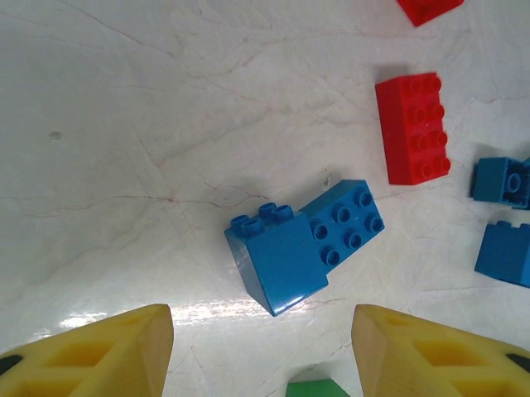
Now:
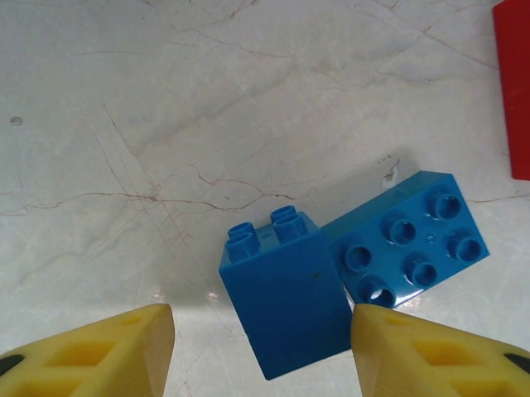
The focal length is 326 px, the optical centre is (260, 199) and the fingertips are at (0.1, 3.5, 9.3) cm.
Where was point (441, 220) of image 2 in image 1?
[362, 207]
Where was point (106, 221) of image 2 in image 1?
[131, 218]
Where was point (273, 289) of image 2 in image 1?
[278, 252]
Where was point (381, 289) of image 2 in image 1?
[332, 251]
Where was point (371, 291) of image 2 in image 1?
[327, 253]
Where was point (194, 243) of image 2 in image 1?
[200, 233]
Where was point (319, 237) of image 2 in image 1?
[303, 218]
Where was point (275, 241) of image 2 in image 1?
[275, 222]
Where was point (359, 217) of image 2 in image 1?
[316, 208]
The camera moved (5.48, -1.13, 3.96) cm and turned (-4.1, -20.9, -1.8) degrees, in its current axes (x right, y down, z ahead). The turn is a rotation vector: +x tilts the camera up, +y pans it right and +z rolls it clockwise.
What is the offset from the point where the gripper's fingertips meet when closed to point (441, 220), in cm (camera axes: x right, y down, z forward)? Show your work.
Same point in image 1: (362, 207)
Lens distortion: small
Corrected for the turn = (362, 207) rotated by (4.1, 20.9, 1.8) degrees = (517, 189)
Parallax in x = 517 - 441 = 76 px
Pixels from centre = 517 - 260 = 257 px
Depth = (focal length * move right - pixels from centre * move ahead) / parallax = (326 * 5.48 - 257 * 3.96) / 76 = (1786.48 - 1017.72) / 76 = 768.76 / 76 = 10.1 cm
Right of the camera = (x - centre x) * depth / focal length = (441 - 260) * 10.1 / 326 = 5.6 cm
Down from the camera = (y - centre y) * depth / focal length = (220 - 199) * 10.1 / 326 = 0.7 cm
From the fingertips = (right, down, depth) - fingertips = (5.6, 0.7, 10.1) - (0.1, 3.5, 9.3) = (5.5, -2.8, 0.8) cm
Between the fingers? no
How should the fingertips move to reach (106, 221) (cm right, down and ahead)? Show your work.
Same point in image 1: (131, 218)
Lens distortion: small
Corrected for the turn = (131, 218) rotated by (4.1, 20.9, 1.8) degrees = (256, 192)
Parallax in x = 256 - 106 = 150 px
Pixels from centre = 256 - 260 = -4 px
Depth = (focal length * move right - pixels from centre * move ahead) / parallax = (326 * 5.48 - (-4) * 3.96) / 150 = (1786.48 - (-15.84)) / 150 = 1802.32 / 150 = 12.0 cm
Right of the camera = (x - centre x) * depth / focal length = (106 - 260) * 12.0 / 326 = -5.7 cm
Down from the camera = (y - centre y) * depth / focal length = (221 - 199) * 12.0 / 326 = 0.8 cm
From the fingertips = (right, down, depth) - fingertips = (-5.7, 0.8, 12.0) - (0.1, 3.5, 9.3) = (-5.8, -2.7, 2.7) cm
Between the fingers? no
